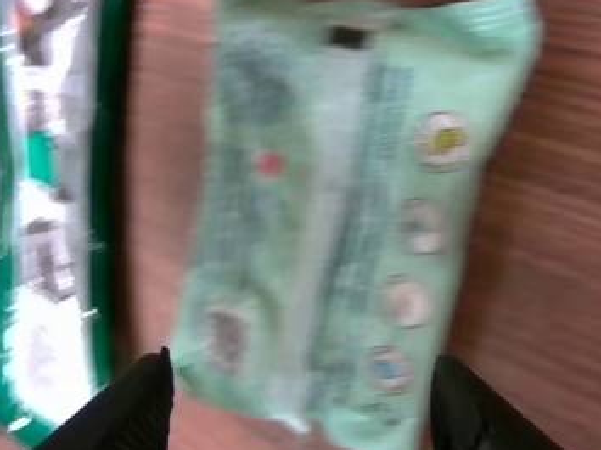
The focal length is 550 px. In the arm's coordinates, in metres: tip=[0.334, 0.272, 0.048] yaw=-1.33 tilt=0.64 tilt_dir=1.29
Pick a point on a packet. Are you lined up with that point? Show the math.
Packet: at (367, 87)
Going straight down, the gripper lands at: (394, 310)
Gap right in the picture ≈ -0.006 m
Gap up in the picture ≈ 0.051 m
Picture right, in the arm's axes = (cos(yaw), sin(yaw)) = (cos(-1.33), sin(-1.33)) = (0.238, -0.971)
Picture up, in the arm's axes = (-sin(yaw), cos(yaw)) = (0.971, 0.238)
Move = gap right × picture right + gap up × picture up = -0.006 × (0.238, -0.971) + 0.051 × (0.971, 0.238) = (0.048, 0.018) m
Goal = tip + move = (0.334, 0.272) + (0.048, 0.018) = (0.382, 0.290) m
Distance to move = √(0.048² + 0.018²) = 0.051 m
Lined up (within 0.02 m)? 0.051 ≥ 0.02, so no
